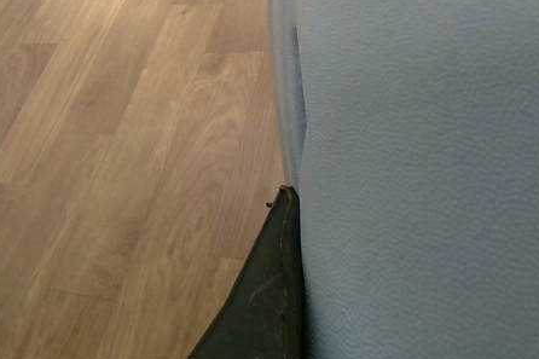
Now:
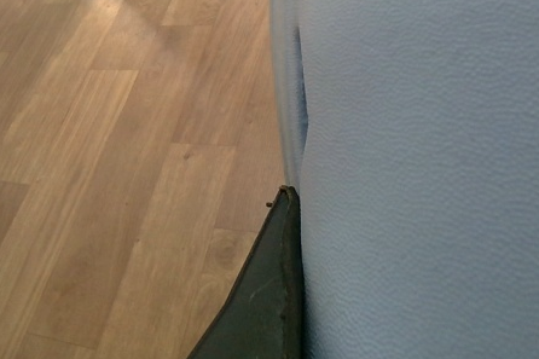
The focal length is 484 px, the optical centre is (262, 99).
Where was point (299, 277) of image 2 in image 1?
on the gripper
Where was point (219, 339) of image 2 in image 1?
on the gripper
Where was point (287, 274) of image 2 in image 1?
on the gripper
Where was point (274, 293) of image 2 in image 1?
on the gripper
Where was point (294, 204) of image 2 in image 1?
on the gripper
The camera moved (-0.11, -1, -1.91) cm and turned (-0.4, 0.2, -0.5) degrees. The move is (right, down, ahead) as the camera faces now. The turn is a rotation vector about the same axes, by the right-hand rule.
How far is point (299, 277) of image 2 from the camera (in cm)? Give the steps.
In image 1: it moves with the camera, so can't triangulate
Depth ≈ 7.0 cm
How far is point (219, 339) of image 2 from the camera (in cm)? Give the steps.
In image 1: it moves with the camera, so can't triangulate
Depth ≈ 6.0 cm
